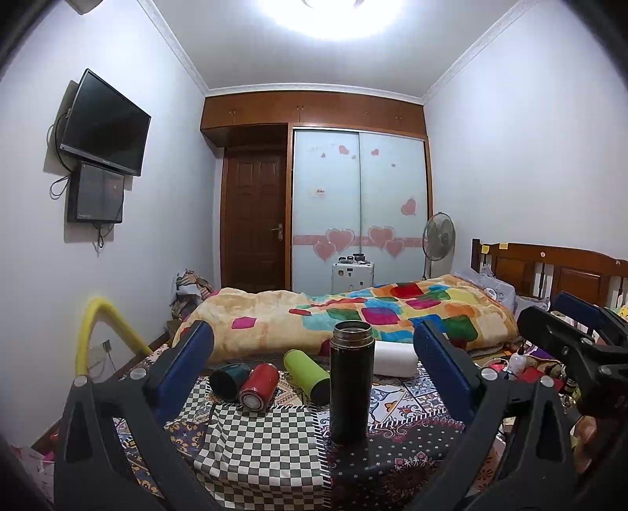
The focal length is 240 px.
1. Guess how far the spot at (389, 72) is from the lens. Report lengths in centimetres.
185.5 centimetres.
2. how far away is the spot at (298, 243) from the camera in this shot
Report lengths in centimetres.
242.6 centimetres.
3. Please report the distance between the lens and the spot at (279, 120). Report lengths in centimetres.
227.7 centimetres.
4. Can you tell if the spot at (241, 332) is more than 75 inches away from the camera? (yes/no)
No.
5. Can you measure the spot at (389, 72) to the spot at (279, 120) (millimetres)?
1273 millimetres.
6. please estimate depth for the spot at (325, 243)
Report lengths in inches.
95.7 inches.
